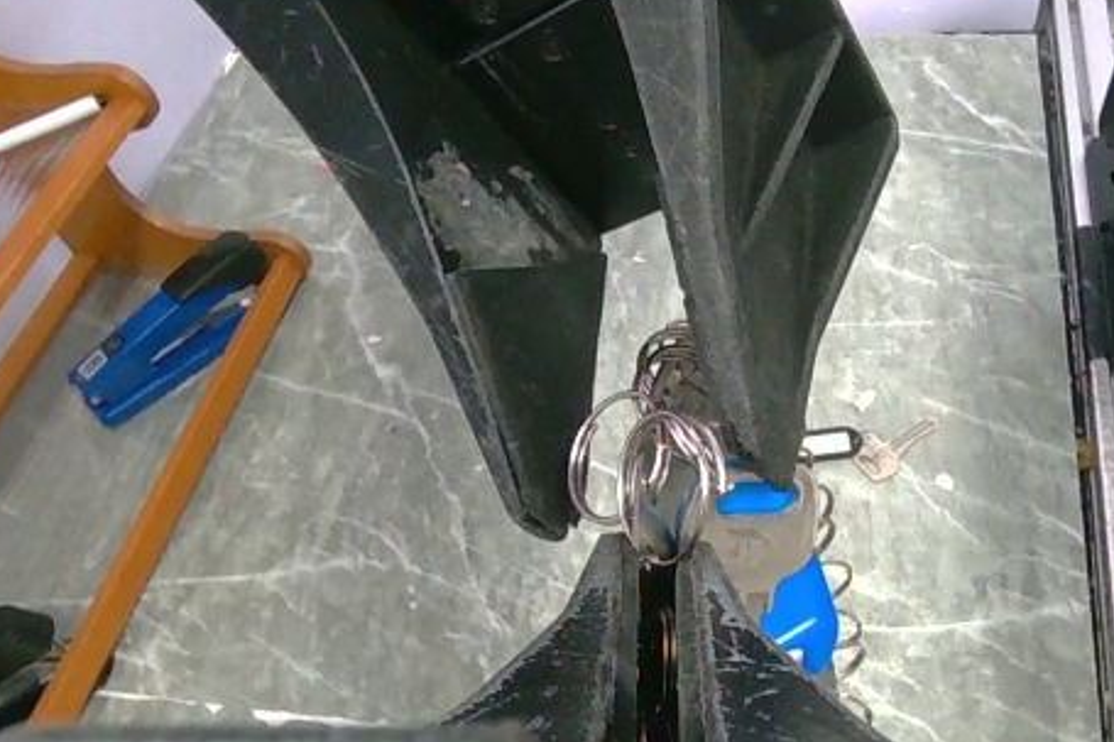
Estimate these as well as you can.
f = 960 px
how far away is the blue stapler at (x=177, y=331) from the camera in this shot From the viewpoint of this photo, the blue stapler at (x=177, y=331) is 63.5 cm away.
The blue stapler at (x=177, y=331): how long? The estimated length of the blue stapler at (x=177, y=331) is 15.1 cm.
